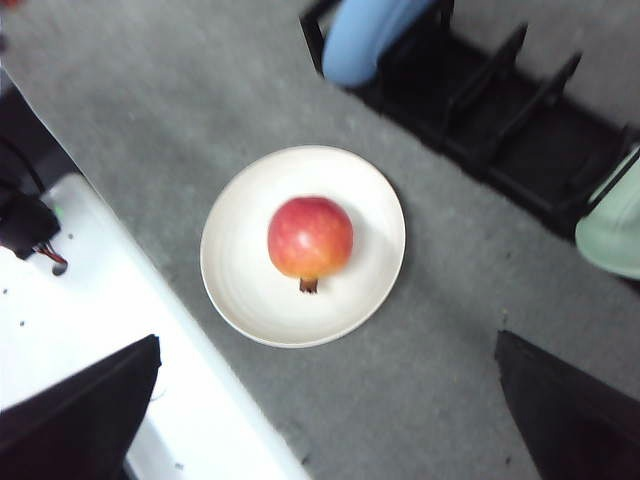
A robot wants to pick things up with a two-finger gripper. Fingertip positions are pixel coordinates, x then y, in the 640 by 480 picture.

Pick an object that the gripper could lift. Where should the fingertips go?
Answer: [[267, 266], [352, 213]]

